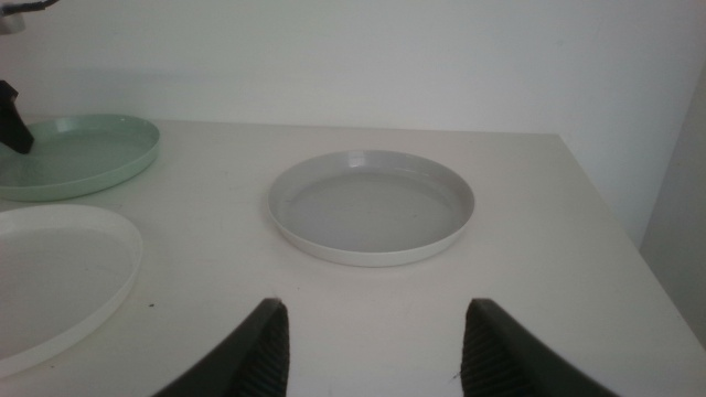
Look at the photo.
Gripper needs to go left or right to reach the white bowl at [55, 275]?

Left

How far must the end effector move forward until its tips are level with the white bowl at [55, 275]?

0.236 meters

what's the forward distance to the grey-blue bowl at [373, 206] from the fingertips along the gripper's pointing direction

0.339 meters

